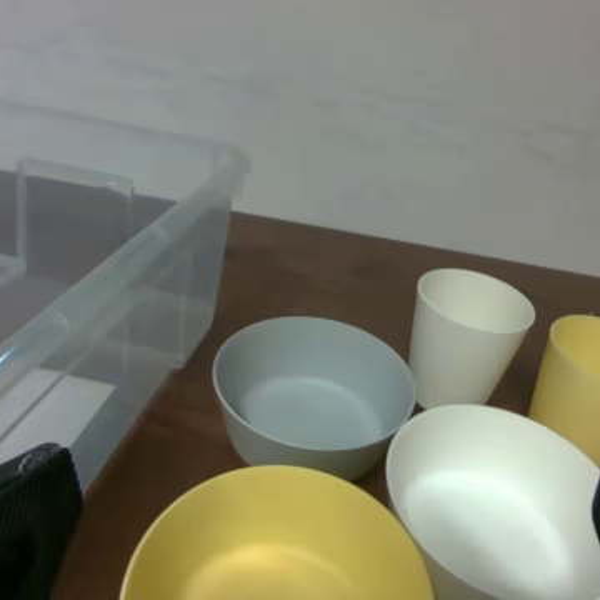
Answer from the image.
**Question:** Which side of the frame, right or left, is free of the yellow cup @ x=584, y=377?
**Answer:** Left.

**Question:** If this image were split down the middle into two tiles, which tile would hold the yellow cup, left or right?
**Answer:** Right.

